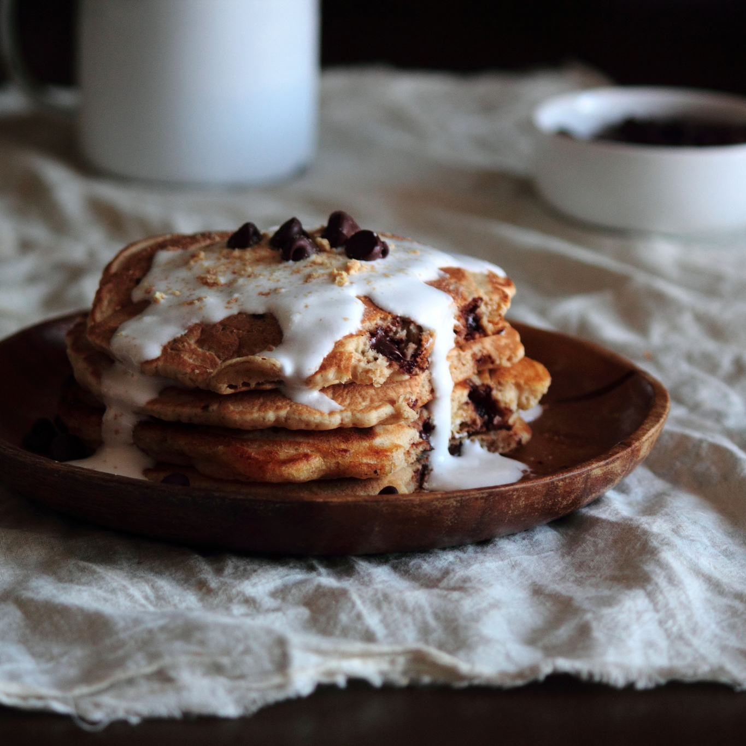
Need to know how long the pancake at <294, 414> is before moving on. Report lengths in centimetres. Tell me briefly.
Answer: The length of the pancake at <294, 414> is about 11.0 cm.
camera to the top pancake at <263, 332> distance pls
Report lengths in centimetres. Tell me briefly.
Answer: From the lens, the top pancake at <263, 332> is about 39.5 cm away.
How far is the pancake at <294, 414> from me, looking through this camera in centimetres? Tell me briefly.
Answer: The z-distance from the camera to the pancake at <294, 414> is 37.9 cm.
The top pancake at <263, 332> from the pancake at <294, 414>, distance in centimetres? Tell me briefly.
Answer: Straight-line distance, the top pancake at <263, 332> to the pancake at <294, 414>: 2.7 cm.
